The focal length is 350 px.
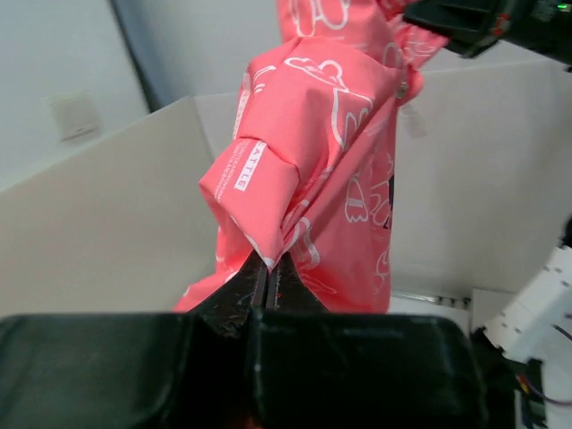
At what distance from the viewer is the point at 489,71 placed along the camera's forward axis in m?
0.638

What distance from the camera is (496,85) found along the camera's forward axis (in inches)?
25.41

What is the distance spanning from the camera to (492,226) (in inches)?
31.07

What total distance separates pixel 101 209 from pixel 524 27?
0.802 meters

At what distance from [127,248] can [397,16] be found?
0.758 meters

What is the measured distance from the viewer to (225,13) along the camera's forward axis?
0.817 m

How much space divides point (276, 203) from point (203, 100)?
36.19 inches

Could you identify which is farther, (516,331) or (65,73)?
(65,73)

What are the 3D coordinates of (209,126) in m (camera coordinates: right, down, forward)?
(-0.218, -0.252, 1.007)

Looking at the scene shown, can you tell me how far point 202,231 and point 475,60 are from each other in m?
0.820

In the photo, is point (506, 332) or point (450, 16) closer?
point (450, 16)

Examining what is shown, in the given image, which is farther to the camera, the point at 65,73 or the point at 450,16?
the point at 65,73

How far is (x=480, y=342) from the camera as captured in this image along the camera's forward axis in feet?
1.944

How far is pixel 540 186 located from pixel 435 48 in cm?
50.6

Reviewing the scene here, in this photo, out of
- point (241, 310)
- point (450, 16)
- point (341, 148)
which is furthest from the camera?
point (450, 16)

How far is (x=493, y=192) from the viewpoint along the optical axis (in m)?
0.749

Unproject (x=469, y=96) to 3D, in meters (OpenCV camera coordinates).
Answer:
(0.353, -0.227, 0.675)

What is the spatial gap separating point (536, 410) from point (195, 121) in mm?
1011

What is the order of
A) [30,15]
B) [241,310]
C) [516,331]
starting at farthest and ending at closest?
[30,15]
[516,331]
[241,310]

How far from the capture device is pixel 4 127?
26.65 inches

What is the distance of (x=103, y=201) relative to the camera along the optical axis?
30.99 inches

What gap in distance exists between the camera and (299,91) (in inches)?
6.32

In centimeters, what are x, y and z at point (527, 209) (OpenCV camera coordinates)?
(50.9, -1.0, 73.5)
